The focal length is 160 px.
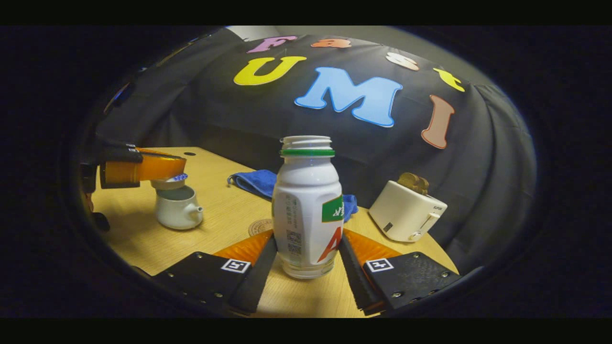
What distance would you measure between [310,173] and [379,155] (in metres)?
0.432

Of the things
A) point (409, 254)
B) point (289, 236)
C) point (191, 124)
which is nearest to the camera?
point (409, 254)

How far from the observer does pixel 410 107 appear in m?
0.353

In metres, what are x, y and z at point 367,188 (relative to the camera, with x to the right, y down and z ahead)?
(0.213, 0.007, 0.488)

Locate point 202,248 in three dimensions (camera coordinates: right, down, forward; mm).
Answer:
(-116, 81, 140)

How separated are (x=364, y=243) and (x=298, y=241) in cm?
5.1

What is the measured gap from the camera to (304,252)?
11.0cm

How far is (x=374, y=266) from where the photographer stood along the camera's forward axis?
69 millimetres

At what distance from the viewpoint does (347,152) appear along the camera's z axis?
478 mm

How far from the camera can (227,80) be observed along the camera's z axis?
53.0cm

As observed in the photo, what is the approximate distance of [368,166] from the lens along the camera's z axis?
47.0cm

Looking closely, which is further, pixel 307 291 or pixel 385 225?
pixel 385 225

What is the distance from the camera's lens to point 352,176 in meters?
0.497

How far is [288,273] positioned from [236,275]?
0.085 metres

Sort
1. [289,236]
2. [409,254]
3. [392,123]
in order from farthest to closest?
[392,123]
[289,236]
[409,254]

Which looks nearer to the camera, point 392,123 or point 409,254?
point 409,254

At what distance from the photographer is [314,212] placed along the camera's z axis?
0.100 metres

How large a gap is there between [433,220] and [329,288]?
0.290 metres

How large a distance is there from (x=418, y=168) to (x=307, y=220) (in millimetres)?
495

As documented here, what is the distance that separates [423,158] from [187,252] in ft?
2.026

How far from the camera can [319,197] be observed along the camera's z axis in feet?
0.322

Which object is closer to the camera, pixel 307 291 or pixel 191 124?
pixel 307 291

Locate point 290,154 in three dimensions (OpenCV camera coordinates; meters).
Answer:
(-0.008, -0.024, 0.099)
